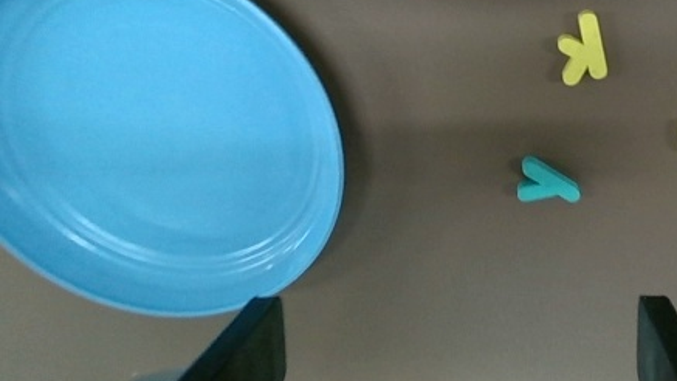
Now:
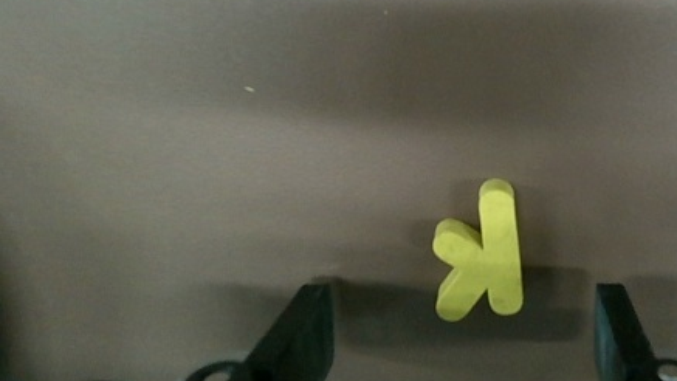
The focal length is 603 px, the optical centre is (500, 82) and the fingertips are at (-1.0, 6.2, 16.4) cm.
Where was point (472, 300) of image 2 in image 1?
[581, 72]
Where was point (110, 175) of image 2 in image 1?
[391, 32]
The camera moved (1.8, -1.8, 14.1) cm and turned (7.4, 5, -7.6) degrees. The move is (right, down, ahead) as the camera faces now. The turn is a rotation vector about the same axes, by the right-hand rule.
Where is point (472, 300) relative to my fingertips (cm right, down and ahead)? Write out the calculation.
Same point in image 1: (581, 72)
Lens distortion: small
Corrected for the turn = (581, 72) rotated by (-7.4, -5, 7.6) degrees = (524, 157)
Parallax in y = 157 - 300 = -143 px
Pixels from centre = 157 - 82 = 75 px
Depth = (focal length * move down - pixels from centre * move ahead) / parallax = (603 * (-1.8) - 75 * 14.1) / (-143) = (-1085.4 - 1057.5) / (-143) = -2142.9 / (-143) = 15.0 cm
Right of the camera = (x - centre x) * depth / focal length = (472 - 500) * 15.0 / 603 = -0.7 cm
Down from the camera = (y - centre y) * depth / focal length = (300 - 82) * 15.0 / 603 = 5.4 cm
From the fingertips = (right, down, depth) - fingertips = (-0.7, 5.4, 15.0) - (-1.0, 6.2, 16.4) = (0.3, -0.8, -1.4) cm
Between the fingers? yes
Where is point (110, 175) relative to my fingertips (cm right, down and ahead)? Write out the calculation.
Same point in image 1: (391, 32)
Lens distortion: small
Corrected for the turn = (391, 32) rotated by (-7.4, -5, 7.6) degrees = (339, 92)
Parallax in x = 339 - 110 = 229 px
Pixels from centre = 339 - 500 = -161 px
Depth = (focal length * move right - pixels from centre * move ahead) / parallax = (603 * 1.8 - (-161) * 14.1) / 229 = (1085.4 - (-2270.1)) / 229 = 3355.5 / 229 = 14.7 cm
Right of the camera = (x - centre x) * depth / focal length = (110 - 500) * 14.7 / 603 = -9.5 cm
Down from the camera = (y - centre y) * depth / focal length = (175 - 82) * 14.7 / 603 = 2.3 cm
From the fingertips = (right, down, depth) - fingertips = (-9.5, 2.3, 14.7) - (-1.0, 6.2, 16.4) = (-8.5, -3.9, -1.7) cm
Between the fingers? no
